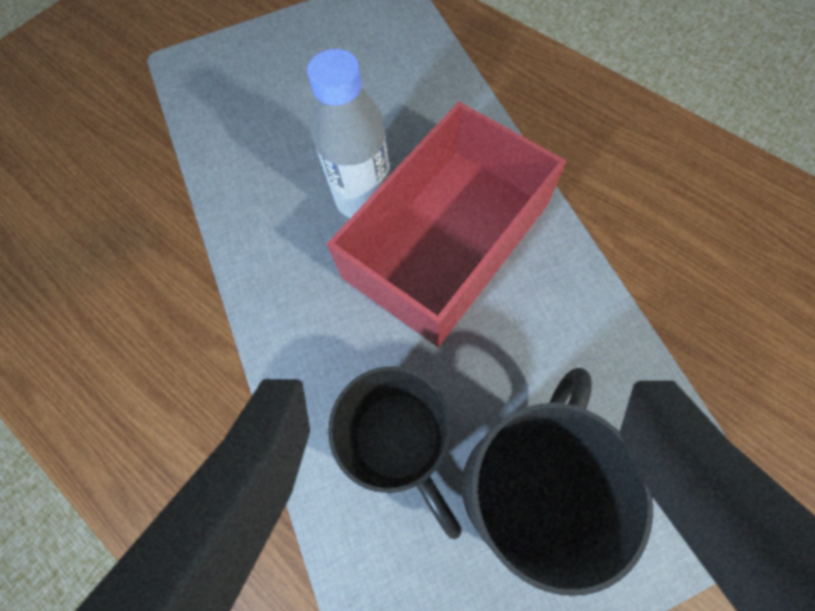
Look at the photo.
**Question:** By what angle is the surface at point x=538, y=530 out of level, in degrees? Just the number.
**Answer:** 0

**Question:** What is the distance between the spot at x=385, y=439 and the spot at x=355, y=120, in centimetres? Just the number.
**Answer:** 22

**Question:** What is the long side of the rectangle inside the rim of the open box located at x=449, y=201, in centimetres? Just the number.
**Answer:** 15

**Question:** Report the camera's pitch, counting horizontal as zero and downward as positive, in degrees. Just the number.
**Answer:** 69

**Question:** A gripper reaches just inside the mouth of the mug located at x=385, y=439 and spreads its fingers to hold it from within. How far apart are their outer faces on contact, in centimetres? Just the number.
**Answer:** 7

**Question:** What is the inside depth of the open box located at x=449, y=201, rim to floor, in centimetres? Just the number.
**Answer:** 5

